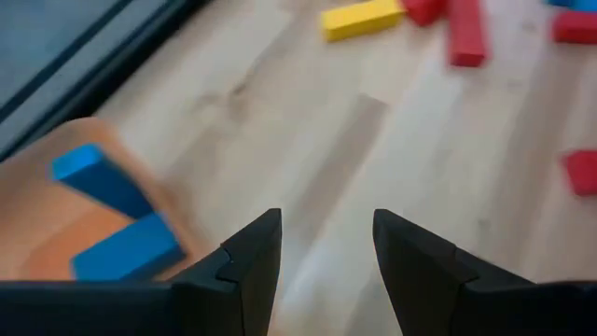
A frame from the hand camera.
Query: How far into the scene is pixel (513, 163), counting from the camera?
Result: 23.0 cm
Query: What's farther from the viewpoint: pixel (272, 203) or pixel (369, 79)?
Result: pixel (369, 79)
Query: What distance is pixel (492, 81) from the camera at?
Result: 26.2 cm
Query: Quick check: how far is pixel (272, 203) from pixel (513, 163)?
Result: 18.7 cm
